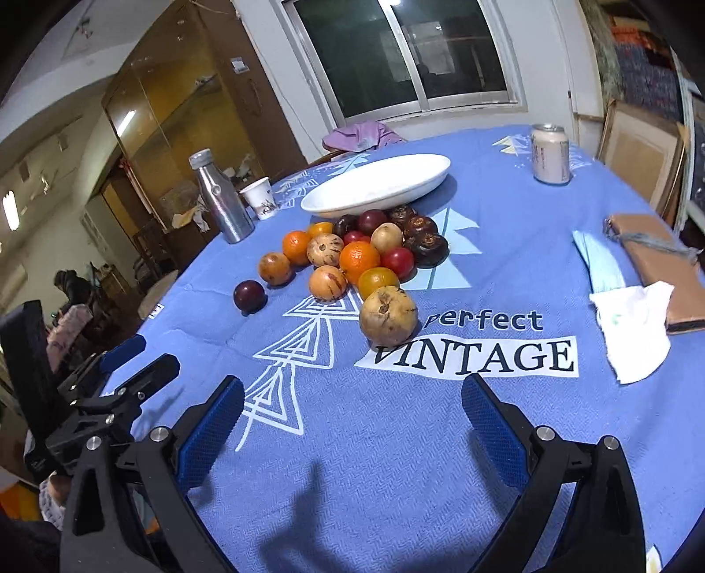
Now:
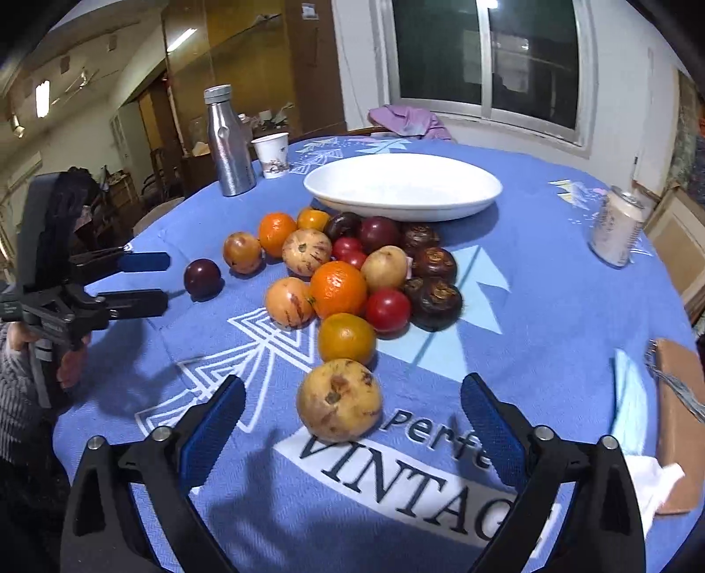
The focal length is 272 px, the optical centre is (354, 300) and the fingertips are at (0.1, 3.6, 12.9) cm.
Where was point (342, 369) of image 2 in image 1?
[383, 290]
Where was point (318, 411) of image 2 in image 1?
[378, 321]
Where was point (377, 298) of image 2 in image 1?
[388, 255]
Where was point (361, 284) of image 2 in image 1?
[374, 251]
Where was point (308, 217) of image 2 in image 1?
[316, 229]
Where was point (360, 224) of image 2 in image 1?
[357, 220]
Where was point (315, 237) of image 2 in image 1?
[329, 237]
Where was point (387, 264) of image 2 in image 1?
[387, 233]
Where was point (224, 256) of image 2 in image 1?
[262, 275]
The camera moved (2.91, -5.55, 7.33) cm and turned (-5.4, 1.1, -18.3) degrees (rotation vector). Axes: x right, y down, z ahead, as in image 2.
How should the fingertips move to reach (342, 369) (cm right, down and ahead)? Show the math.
Match in image 1: (383, 290)
Lens distortion: small
Corrected for the turn = (383, 290) rotated by (5.4, -1.1, 18.3) degrees = (384, 274)
Parallax in y = 274 − 369 = -95 px
Pixels from centre = 274 − 300 = -26 px
Depth = (focal length × move down − pixels from centre × move ahead) ÷ parallax = (272 × (-5.55) − (-26) × 7.33) ÷ (-95) = (-1509.6 − (-190.58)) ÷ (-95) = -1319.02 ÷ (-95) = 13.9 cm
Right of the camera = (x − centre x) × depth ÷ focal length = (342 − 354) × 13.9 ÷ 272 = -0.6 cm
Down from the camera = (y − centre y) × depth ÷ focal length = (369 − 300) × 13.9 ÷ 272 = 3.5 cm
From the fingertips = (right, down, depth) − fingertips = (-0.6, 3.5, 13.9) − (0.1, 3.6, 12.9) = (-0.7, -0.1, 1.0) cm
Would closing now pinch that exact spot? maybe
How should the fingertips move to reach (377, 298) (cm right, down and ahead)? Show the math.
Match in image 1: (388, 255)
Lens distortion: small
Corrected for the turn = (388, 255) rotated by (5.4, -1.1, 18.3) degrees = (400, 241)
Parallax in y = 241 − 298 = -57 px
Pixels from centre = 241 − 300 = -59 px
Depth = (focal length × move down − pixels from centre × move ahead) ÷ parallax = (272 × (-5.55) − (-59) × 7.33) ÷ (-57) = (-1509.6 − (-432.47)) ÷ (-57) = -1077.13 ÷ (-57) = 18.9 cm
Right of the camera = (x − centre x) × depth ÷ focal length = (377 − 354) × 18.9 ÷ 272 = 1.6 cm
Down from the camera = (y − centre y) × depth ÷ focal length = (298 − 300) × 18.9 ÷ 272 = -0.1 cm
From the fingertips = (right, down, depth) − fingertips = (1.6, -0.1, 18.9) − (0.1, 3.6, 12.9) = (1.5, -3.7, 6.0) cm
Would closing now pinch that exact spot? no
